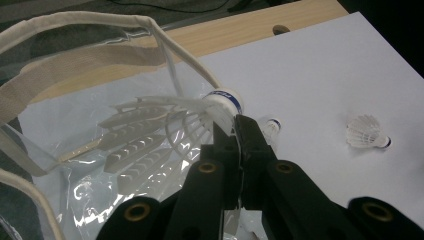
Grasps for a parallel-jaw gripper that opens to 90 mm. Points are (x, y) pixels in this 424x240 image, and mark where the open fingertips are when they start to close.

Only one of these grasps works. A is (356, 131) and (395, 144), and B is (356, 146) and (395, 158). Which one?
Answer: A

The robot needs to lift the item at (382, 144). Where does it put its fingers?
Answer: [[357, 132], [386, 132]]

